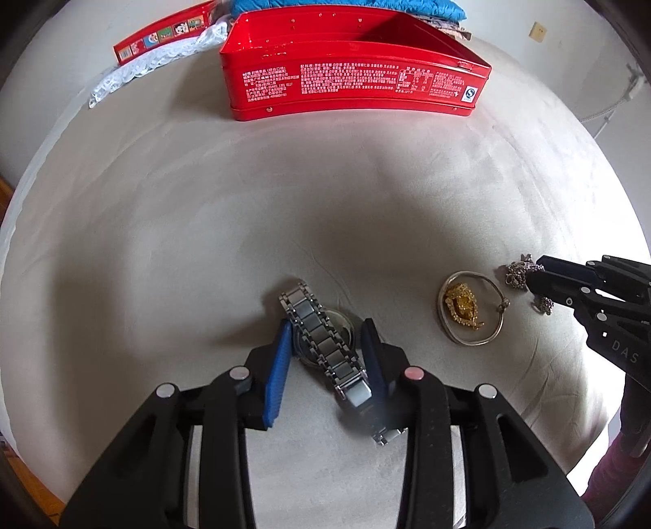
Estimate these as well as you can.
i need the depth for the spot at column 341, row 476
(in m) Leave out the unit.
0.095
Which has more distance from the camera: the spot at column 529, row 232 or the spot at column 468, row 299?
spot at column 529, row 232
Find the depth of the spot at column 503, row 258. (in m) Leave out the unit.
0.142
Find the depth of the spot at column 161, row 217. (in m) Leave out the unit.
0.143
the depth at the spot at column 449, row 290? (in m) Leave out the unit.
0.130
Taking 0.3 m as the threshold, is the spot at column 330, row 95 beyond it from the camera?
No
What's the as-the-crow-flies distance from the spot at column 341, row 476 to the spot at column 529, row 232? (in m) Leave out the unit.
0.215
